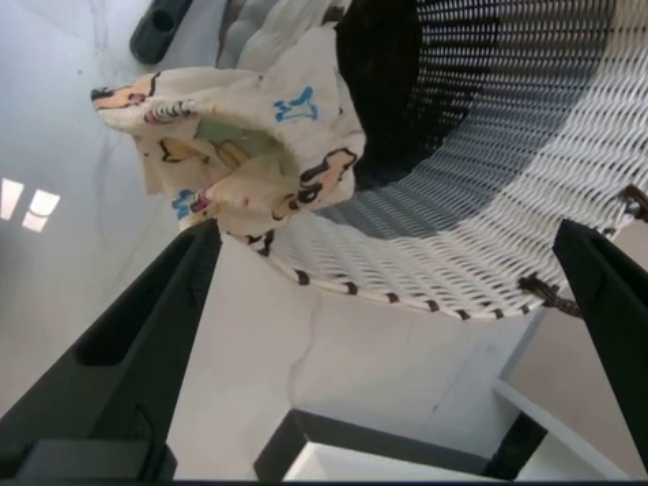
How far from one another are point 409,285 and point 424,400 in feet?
2.674

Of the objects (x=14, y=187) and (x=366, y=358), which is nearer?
(x=14, y=187)

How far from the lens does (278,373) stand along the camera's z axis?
2.885 ft

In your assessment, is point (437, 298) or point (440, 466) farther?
point (440, 466)

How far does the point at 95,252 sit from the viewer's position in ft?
2.171

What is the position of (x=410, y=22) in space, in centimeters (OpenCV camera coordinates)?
(13.2, -33.4, 66.1)

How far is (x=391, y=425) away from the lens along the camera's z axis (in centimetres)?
106.6

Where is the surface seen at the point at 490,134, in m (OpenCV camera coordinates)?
(0.220, -0.143, 0.568)

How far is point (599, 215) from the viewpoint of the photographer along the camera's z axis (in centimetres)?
39.3

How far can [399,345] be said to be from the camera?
99.8cm

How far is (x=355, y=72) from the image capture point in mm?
698

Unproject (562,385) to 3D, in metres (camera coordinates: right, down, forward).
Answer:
(0.581, 0.347, 1.033)

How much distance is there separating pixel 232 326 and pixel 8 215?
368 millimetres

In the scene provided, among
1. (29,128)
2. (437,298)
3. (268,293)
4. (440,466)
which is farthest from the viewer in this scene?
(440,466)

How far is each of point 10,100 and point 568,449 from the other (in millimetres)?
1211

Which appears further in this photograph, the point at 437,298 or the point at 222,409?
the point at 222,409

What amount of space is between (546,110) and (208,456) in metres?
0.835

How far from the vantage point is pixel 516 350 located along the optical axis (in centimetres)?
114.4

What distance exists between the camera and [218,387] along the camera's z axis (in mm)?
829

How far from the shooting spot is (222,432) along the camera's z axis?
866 millimetres

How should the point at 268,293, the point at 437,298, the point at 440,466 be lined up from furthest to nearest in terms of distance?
1. the point at 440,466
2. the point at 268,293
3. the point at 437,298

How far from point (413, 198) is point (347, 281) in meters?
0.274

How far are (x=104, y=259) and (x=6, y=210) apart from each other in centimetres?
13.4
